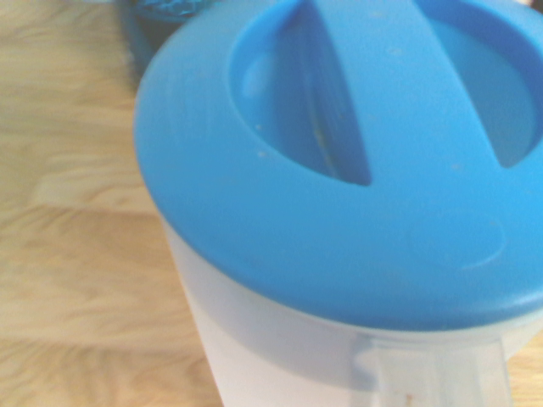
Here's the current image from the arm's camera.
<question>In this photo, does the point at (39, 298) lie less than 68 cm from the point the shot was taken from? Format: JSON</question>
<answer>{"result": true}</answer>
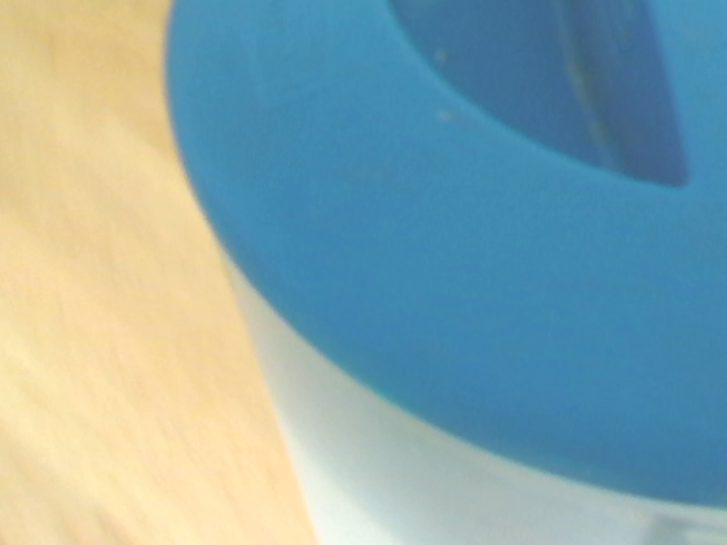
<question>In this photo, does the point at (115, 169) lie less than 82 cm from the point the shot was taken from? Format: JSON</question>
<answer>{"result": true}</answer>
